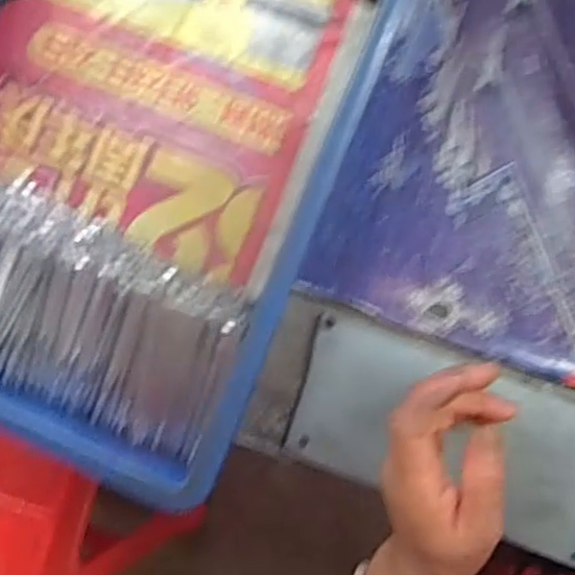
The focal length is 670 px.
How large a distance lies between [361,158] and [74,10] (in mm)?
222

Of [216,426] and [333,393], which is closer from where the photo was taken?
[216,426]

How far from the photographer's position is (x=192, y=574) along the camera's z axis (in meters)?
1.090

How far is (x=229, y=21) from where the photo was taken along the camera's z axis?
1.474 ft

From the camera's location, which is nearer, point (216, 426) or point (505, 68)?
point (216, 426)

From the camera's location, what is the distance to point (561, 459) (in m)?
0.410

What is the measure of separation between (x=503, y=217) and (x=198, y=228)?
20.1 cm

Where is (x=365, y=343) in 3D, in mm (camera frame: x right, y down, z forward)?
(52, 36, 434)

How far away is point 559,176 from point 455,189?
0.067m

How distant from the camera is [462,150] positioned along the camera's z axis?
43.1cm

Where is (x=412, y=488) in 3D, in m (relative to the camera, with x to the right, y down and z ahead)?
(0.066, 0.104, 0.349)

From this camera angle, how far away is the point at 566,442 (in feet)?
1.345

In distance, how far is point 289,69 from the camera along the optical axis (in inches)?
17.39

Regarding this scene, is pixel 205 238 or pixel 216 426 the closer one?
pixel 216 426

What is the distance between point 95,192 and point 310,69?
16.6cm

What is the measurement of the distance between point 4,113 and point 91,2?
0.316 ft

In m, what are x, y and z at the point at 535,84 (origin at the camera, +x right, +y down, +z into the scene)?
(0.162, -0.133, 0.423)

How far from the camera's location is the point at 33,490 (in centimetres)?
65.0

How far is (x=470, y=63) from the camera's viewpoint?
430mm

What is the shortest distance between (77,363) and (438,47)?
11.88 inches

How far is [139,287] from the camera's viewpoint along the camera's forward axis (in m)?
0.379
